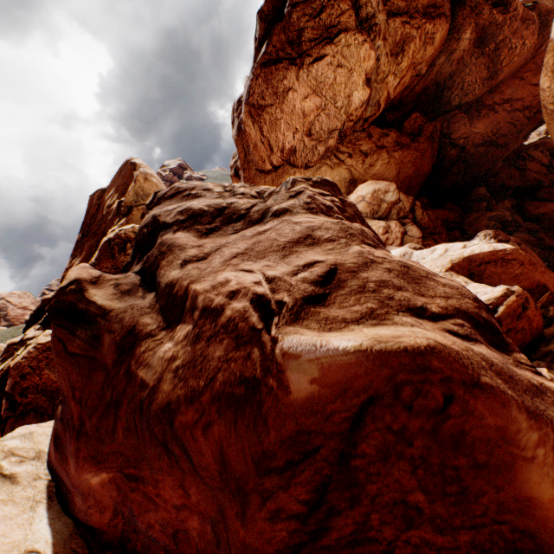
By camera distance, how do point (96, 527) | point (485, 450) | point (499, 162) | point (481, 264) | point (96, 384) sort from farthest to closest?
point (499, 162) → point (481, 264) → point (96, 527) → point (96, 384) → point (485, 450)

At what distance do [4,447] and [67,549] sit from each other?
5383 millimetres

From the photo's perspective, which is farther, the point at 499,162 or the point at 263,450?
the point at 499,162

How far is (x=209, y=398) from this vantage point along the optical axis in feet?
18.9

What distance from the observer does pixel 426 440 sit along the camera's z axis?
4879 mm

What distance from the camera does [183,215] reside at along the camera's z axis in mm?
11562

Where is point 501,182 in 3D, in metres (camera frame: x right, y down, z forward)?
(30.49, -12.86, 37.59)

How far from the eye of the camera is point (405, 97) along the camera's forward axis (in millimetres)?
29516

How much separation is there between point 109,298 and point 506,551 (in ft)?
38.5

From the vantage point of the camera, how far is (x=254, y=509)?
5574mm

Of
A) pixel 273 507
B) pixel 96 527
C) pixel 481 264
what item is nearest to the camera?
pixel 273 507

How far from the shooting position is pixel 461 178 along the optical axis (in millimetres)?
34969

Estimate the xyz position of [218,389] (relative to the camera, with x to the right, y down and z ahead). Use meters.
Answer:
(-1.20, 2.33, 5.71)

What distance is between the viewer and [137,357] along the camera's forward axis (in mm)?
7613

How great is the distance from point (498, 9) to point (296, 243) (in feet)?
107

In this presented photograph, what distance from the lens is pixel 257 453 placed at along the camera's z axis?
17.9 feet

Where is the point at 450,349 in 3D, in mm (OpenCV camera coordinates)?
(3218, 1340, 5137)

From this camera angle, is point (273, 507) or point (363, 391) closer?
point (363, 391)

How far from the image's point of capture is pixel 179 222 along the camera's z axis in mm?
11312

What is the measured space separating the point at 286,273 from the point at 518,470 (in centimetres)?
570

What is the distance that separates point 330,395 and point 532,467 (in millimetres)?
3622

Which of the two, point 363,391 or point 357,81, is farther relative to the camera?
point 357,81

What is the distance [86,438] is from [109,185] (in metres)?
26.2
